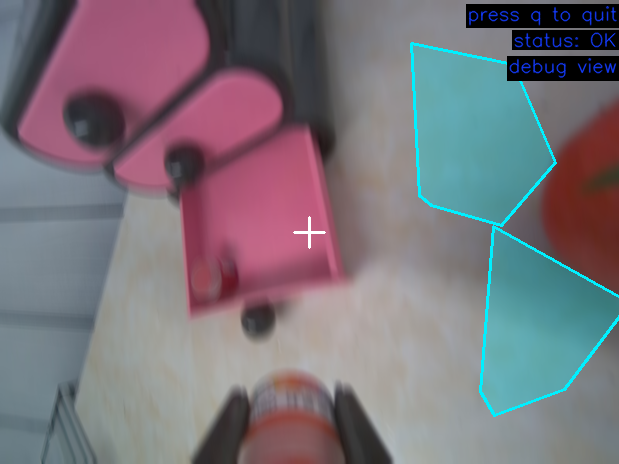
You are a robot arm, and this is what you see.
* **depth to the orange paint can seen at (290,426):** 7 cm
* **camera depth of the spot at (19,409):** 43 cm
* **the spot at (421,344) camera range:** 17 cm
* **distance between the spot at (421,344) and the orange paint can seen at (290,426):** 13 cm
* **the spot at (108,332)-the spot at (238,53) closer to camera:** The spot at (238,53)
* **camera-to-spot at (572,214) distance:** 11 cm
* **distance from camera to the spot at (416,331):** 18 cm
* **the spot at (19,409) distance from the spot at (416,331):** 71 cm
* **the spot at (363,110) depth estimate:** 23 cm
